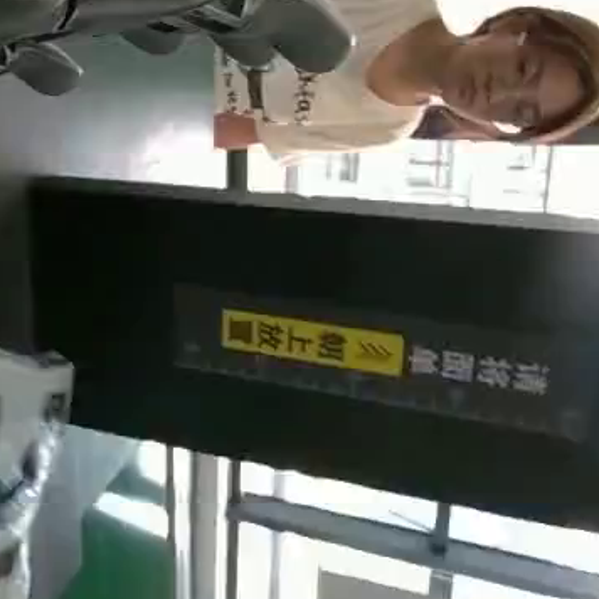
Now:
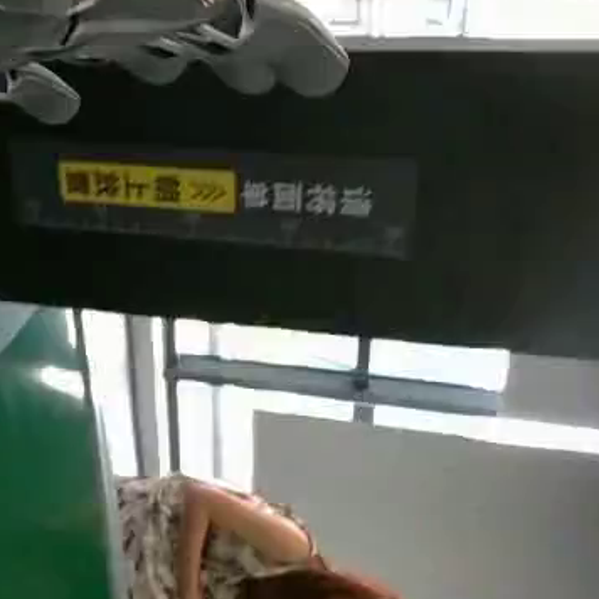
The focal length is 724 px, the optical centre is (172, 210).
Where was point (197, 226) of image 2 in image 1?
[359, 385]
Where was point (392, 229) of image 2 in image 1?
[568, 411]
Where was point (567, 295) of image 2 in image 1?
out of view
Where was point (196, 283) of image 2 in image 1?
[353, 444]
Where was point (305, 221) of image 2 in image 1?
[474, 391]
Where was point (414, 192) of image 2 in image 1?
[595, 374]
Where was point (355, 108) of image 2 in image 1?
[537, 285]
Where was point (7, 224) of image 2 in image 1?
[162, 365]
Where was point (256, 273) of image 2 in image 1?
[418, 440]
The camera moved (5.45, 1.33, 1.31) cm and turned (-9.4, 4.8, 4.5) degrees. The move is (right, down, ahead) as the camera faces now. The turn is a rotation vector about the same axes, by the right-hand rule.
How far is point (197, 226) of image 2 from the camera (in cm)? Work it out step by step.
In image 1: (359, 385)
Lens distortion: small
Without the rotation = (359, 385) rotated by (9.4, -4.8, -4.5) degrees = (300, 249)
Shift in x = 300 - 197 = 103 px
Pixels from centre = 300 - 172 = 128 px
Depth = (focal length · move right - pixels from centre · move ahead) / shift = (724 · 5.45 - 128 · 1.31) / 103 = (3945.8 - 167.68) / 103 = 3778.12 / 103 = 36.7 cm
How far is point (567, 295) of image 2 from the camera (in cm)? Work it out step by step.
In image 1: out of view, so can't triangulate
Estimated depth ≈ 32.3 cm
